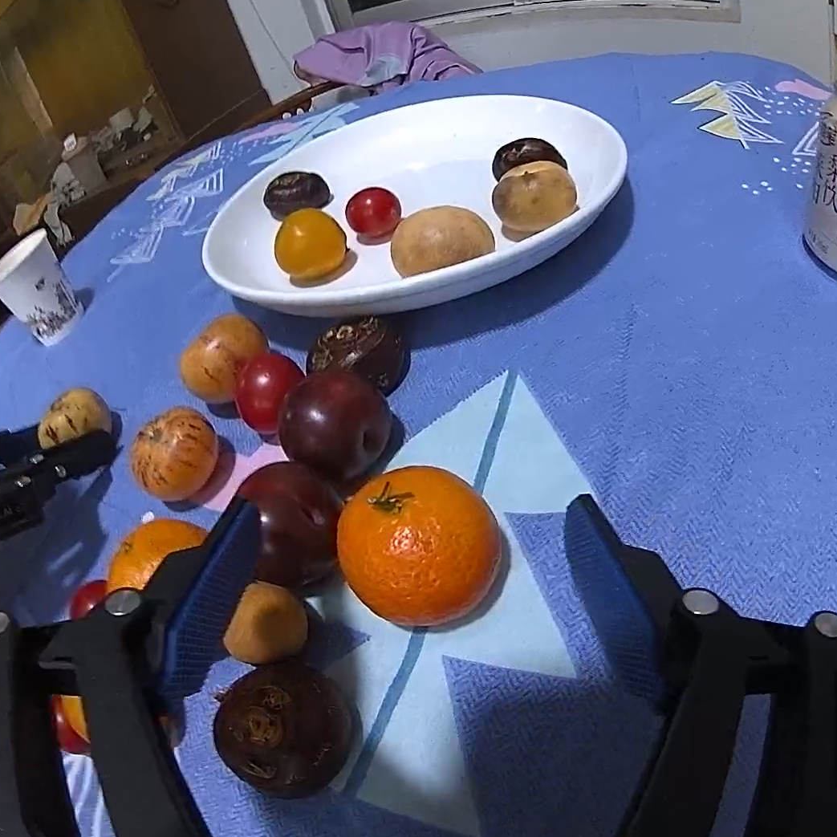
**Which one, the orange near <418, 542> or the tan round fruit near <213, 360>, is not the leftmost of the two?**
The orange.

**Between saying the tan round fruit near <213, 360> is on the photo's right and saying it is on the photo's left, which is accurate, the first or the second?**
The second.

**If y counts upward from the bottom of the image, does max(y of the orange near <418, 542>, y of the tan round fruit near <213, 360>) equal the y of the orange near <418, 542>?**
No.

